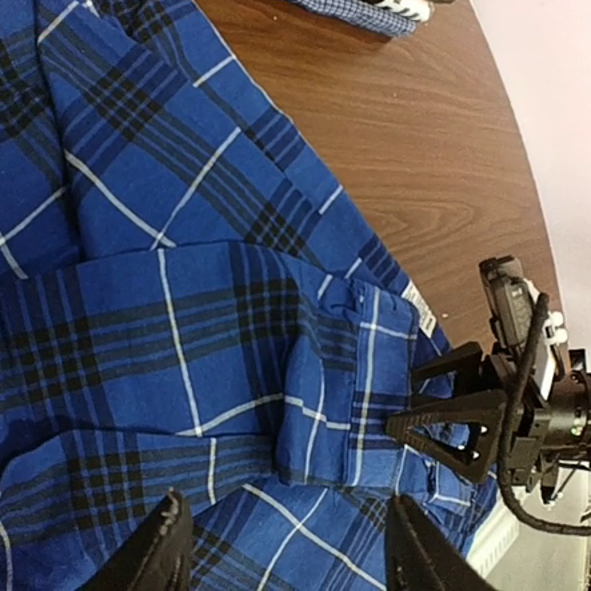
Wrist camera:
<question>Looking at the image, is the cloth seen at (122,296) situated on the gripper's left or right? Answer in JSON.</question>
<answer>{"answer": "left"}</answer>
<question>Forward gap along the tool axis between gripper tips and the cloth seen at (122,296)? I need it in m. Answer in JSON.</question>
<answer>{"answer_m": 0.121}</answer>
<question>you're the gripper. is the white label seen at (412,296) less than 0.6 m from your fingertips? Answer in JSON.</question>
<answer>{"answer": true}</answer>
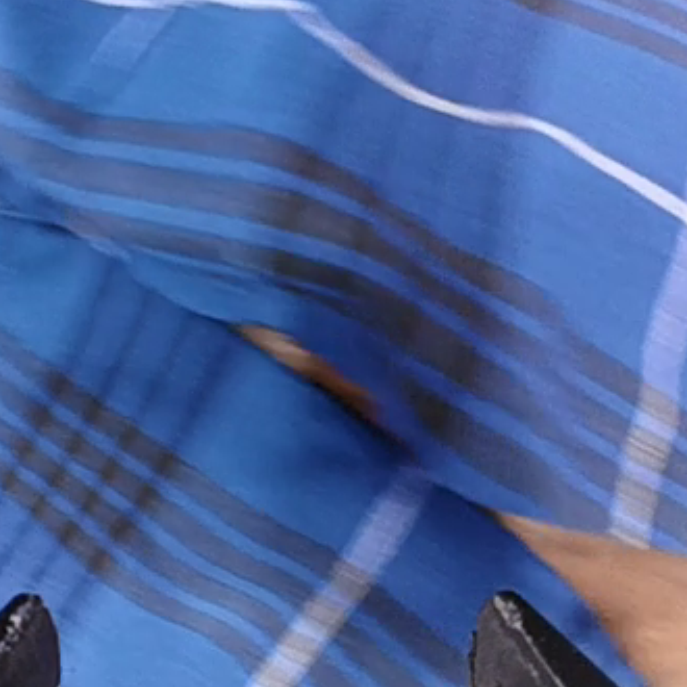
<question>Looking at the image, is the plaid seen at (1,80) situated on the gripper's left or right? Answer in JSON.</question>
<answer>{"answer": "left"}</answer>
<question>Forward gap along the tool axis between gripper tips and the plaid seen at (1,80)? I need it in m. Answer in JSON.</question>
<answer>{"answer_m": 0.103}</answer>
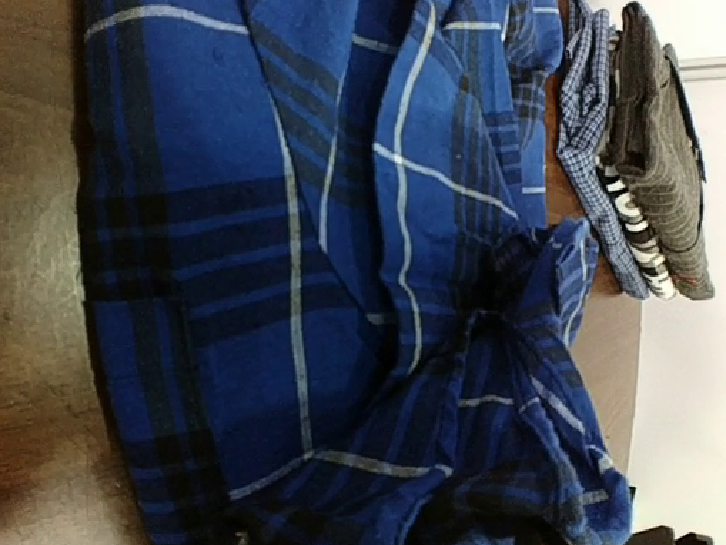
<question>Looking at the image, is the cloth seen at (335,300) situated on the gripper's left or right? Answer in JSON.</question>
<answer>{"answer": "left"}</answer>
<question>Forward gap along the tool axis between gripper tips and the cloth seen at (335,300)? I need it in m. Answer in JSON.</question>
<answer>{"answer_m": 0.065}</answer>
